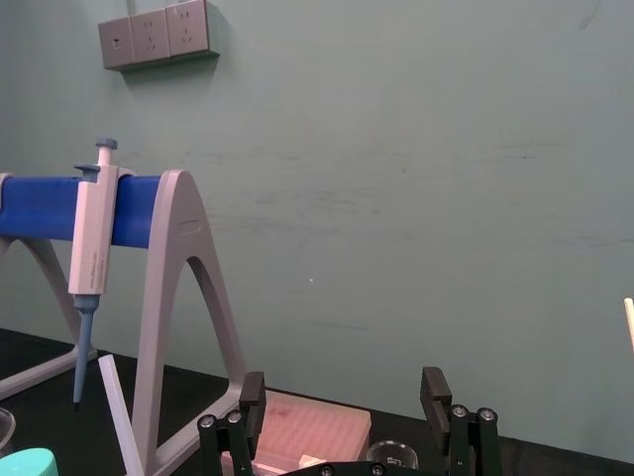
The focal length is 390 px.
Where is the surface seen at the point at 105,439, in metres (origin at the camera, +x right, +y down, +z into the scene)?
(-0.223, 0.203, 0.400)

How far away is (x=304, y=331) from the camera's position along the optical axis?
0.774 meters

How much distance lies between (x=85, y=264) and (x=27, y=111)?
85.9 centimetres

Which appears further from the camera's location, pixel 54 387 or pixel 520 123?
pixel 520 123

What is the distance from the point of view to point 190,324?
34.46 inches

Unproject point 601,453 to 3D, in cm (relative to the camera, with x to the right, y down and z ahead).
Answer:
(44.2, 32.9, 60.9)

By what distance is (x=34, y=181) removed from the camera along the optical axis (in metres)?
0.433

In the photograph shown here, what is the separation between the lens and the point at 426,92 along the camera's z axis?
24.14 inches

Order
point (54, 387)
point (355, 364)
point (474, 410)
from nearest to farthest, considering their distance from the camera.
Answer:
1. point (54, 387)
2. point (474, 410)
3. point (355, 364)

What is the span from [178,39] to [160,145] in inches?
8.41

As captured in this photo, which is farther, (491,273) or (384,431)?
(491,273)

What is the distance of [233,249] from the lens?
802 millimetres

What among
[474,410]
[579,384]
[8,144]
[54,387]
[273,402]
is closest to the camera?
[273,402]

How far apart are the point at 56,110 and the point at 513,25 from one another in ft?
3.175

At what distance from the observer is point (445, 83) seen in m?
0.601

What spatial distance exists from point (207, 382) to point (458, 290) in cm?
41.5

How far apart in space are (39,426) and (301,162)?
529 mm

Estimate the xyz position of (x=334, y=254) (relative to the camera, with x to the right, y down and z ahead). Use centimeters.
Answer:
(2.5, 1.8, 72.1)

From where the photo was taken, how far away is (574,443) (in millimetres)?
621

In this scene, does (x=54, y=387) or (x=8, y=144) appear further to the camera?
(x=8, y=144)

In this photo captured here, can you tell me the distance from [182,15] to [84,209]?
1.727ft

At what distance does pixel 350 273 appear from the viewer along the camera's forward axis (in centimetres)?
71.5

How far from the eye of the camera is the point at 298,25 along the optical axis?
0.666 meters
